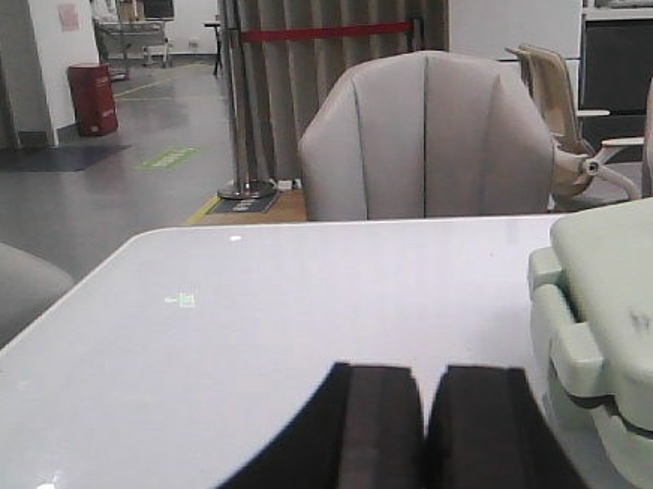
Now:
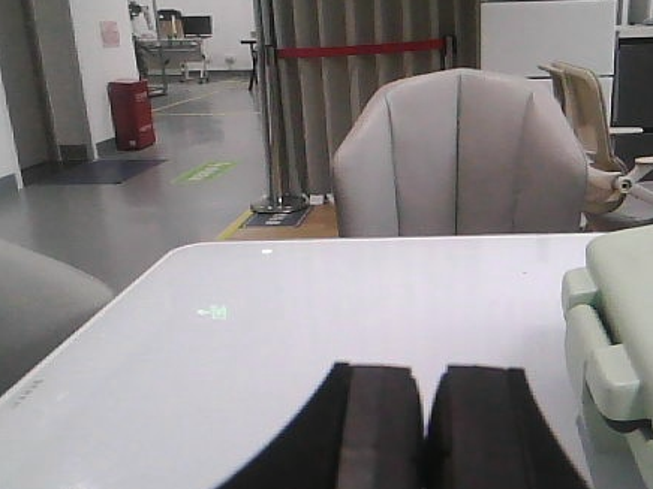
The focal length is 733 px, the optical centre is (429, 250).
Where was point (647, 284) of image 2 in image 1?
[611, 263]
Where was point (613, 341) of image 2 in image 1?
[577, 320]
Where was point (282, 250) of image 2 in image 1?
[250, 236]
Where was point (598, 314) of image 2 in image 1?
[563, 294]
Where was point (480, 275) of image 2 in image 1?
[448, 258]
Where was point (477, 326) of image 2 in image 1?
[445, 308]
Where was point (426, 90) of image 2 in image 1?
[392, 73]
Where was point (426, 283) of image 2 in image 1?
[394, 266]
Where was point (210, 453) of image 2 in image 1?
[176, 440]
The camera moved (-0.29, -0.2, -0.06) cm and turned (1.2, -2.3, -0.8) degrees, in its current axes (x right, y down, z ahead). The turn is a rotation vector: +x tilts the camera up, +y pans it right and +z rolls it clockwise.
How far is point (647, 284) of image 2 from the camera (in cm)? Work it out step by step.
Same point in image 1: (611, 263)
Lens distortion: small
Without the rotation = (611, 263) rotated by (-1.2, 2.3, 0.8) degrees = (642, 281)
Disparity in x = 642 - 647 = -5 px, too small to triangulate
Depth: about 46.5 cm
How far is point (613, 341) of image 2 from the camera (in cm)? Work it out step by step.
Same point in image 1: (577, 320)
Lens distortion: small
Without the rotation = (577, 320) rotated by (-1.2, 2.3, 0.8) degrees = (607, 339)
Disparity in x = 607 - 613 = -6 px, too small to triangulate
Depth: about 45.4 cm
